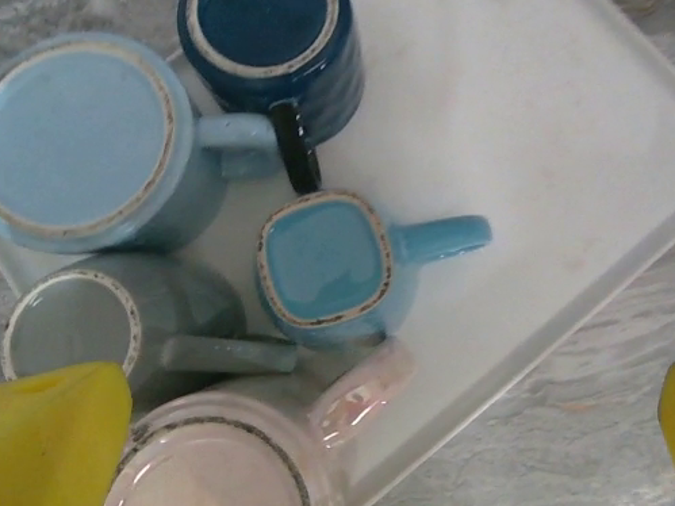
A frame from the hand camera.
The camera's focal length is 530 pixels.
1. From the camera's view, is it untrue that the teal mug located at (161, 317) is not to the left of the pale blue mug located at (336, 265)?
yes
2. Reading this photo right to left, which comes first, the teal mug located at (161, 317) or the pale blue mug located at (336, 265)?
the pale blue mug
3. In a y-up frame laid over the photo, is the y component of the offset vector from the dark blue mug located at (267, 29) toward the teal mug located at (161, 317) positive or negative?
negative
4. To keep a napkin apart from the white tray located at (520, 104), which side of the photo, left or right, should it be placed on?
left
